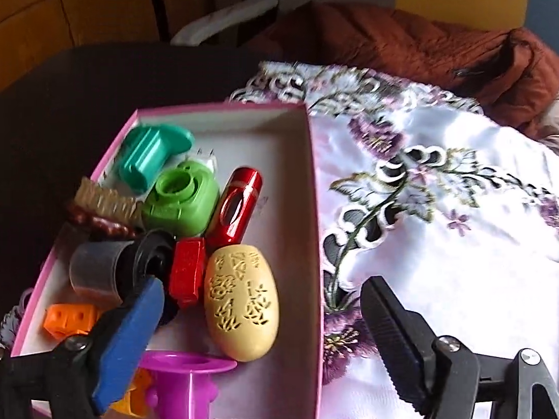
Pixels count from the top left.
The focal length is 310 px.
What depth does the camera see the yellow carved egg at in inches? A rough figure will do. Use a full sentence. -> The yellow carved egg appears at a camera distance of 6 in.
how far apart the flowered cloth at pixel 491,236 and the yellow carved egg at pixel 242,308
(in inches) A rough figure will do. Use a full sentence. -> The flowered cloth at pixel 491,236 and the yellow carved egg at pixel 242,308 are 8 in apart.
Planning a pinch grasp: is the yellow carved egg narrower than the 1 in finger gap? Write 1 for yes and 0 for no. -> 0
